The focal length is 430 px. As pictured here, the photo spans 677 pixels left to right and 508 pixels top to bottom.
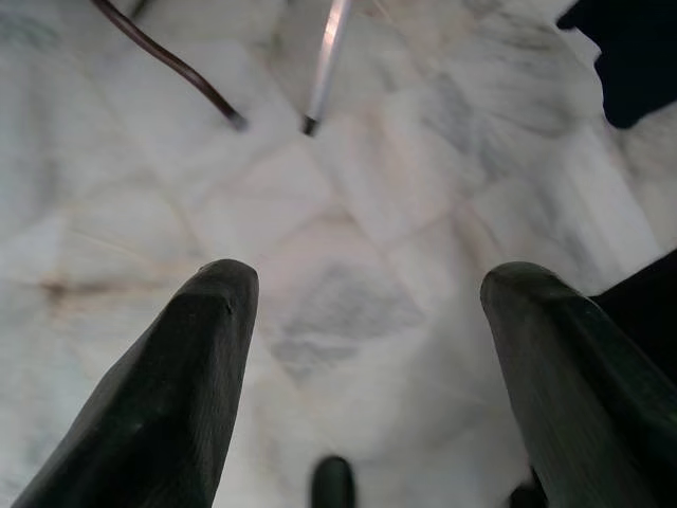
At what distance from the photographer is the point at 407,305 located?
0.733 metres

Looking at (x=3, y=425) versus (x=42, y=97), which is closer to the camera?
(x=3, y=425)

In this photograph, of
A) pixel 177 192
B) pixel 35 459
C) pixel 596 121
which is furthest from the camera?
pixel 596 121

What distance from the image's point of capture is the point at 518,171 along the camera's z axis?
2.785 ft

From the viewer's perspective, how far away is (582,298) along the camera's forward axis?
75mm

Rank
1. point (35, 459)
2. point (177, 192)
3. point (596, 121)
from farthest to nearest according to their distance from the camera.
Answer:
point (596, 121) → point (177, 192) → point (35, 459)

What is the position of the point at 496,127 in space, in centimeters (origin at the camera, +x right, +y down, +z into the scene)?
(31.2, -25.3, 86.7)

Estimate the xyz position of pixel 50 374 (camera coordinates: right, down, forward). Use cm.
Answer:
(-42.5, 17.7, 61.7)

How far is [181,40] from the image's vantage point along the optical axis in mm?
840

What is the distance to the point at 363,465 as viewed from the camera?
2.123 ft

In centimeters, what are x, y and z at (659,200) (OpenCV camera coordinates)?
(65.3, -10.7, 88.0)

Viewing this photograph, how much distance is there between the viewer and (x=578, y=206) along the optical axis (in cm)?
84.8

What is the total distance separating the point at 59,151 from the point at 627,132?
1.142 metres

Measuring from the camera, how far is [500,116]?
0.875 m

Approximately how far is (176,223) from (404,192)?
41.4 centimetres

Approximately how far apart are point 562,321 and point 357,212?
711 millimetres

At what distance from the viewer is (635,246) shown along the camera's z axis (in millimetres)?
846

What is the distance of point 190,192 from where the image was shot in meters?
0.762

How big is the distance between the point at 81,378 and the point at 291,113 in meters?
0.566

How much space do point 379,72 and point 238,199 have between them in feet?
1.280

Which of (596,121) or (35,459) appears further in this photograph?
(596,121)

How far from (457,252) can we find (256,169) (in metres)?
0.397

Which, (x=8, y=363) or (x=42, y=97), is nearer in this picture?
(x=8, y=363)
